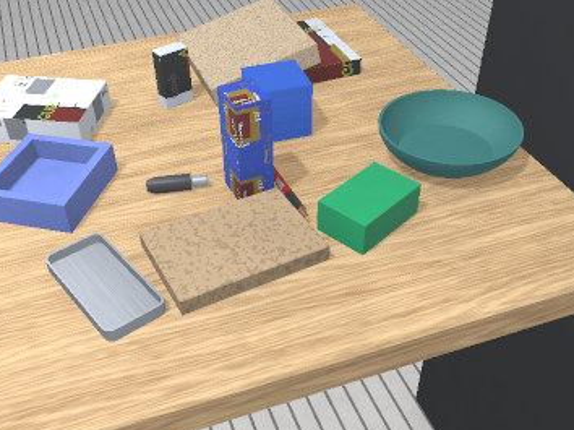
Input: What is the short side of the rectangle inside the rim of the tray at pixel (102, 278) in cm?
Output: 4.2
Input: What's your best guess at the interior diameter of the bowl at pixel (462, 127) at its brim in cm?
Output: 11.5
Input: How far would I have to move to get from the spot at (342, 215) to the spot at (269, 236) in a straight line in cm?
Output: 5.5
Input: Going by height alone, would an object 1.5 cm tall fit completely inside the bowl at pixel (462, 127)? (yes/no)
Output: yes
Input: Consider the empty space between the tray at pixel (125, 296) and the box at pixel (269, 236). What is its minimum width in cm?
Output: 0.7
